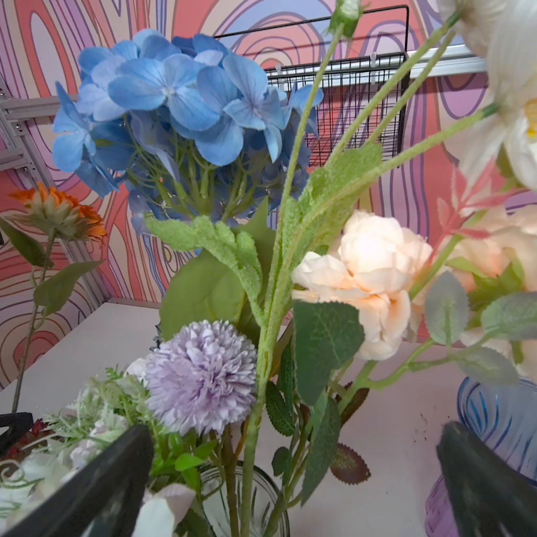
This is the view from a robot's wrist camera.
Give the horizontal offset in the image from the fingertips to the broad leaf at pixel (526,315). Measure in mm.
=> Should be 95 millimeters to the right.
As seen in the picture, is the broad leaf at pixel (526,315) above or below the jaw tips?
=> In the picture, the broad leaf at pixel (526,315) is above the jaw tips.
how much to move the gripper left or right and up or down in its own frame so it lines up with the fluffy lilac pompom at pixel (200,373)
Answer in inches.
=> Move 1.8 inches to the left and 1.1 inches down.
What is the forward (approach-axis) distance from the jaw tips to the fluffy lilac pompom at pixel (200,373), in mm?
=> Close to 53 millimeters.
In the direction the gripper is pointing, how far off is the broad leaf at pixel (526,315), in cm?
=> Close to 3.7 centimeters.
